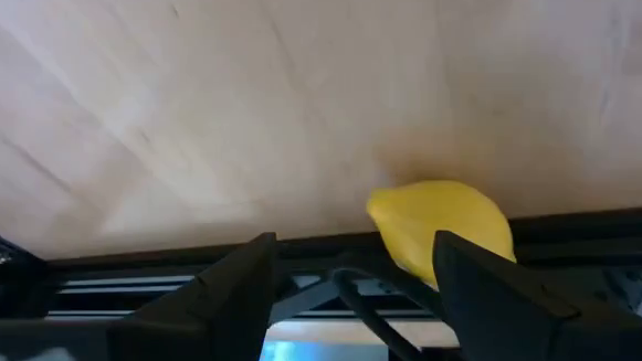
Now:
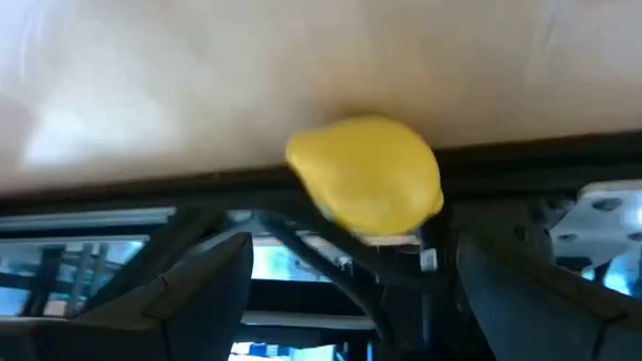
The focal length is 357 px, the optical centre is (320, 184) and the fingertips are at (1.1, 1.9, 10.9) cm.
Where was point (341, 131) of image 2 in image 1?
[416, 188]
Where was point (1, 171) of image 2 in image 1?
[84, 233]
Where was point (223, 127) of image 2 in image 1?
[304, 191]
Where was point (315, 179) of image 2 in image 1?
[392, 230]
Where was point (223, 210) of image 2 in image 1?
[290, 276]
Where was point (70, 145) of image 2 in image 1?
[153, 206]
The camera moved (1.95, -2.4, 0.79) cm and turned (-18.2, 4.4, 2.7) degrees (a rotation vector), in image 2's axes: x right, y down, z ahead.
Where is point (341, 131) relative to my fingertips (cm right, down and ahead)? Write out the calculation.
Match in image 1: (416, 188)
Lens distortion: small
Corrected for the turn = (416, 188) rotated by (18.2, -4.4, -2.7) degrees = (388, 68)
Shift in y = 68 - 131 = -63 px
Pixels from centre = 68 - 184 = -116 px
Depth = (focal length * move down - pixels from centre * move ahead) / shift = (357 * (-2.4) - (-116) * 0.79) / (-63) = (-856.8 - (-91.64)) / (-63) = -765.16 / (-63) = 12.1 cm
Right of the camera = (x - centre x) * depth / focal length = (341 - 320) * 12.1 / 357 = 0.7 cm
Down from the camera = (y - centre y) * depth / focal length = (131 - 184) * 12.1 / 357 = -1.8 cm
Offset = (right, down, depth) - fingertips = (0.7, -1.8, 12.1) - (1.1, 1.9, 10.9) = (-0.4, -3.7, 1.2) cm
Between the fingers? no
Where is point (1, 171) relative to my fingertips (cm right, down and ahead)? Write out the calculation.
Match in image 1: (84, 233)
Lens distortion: small
Corrected for the turn = (84, 233) rotated by (18.2, -4.4, -2.7) degrees = (42, 131)
Shift in x = 42 - 1 = 41 px
Pixels from centre = 42 - 320 = -278 px
Depth = (focal length * move right - pixels from centre * move ahead) / shift = (357 * 1.95 - (-278) * 0.79) / 41 = (696.15 - (-219.62)) / 41 = 915.77 / 41 = 22.3 cm
Right of the camera ≈ -20.2 cm
Down from the camera ≈ -0.8 cm
Offset = (right, down, depth) - fingertips = (-20.2, -0.8, 22.3) - (1.1, 1.9, 10.9) = (-21.3, -2.7, 11.4) cm
Between the fingers? no
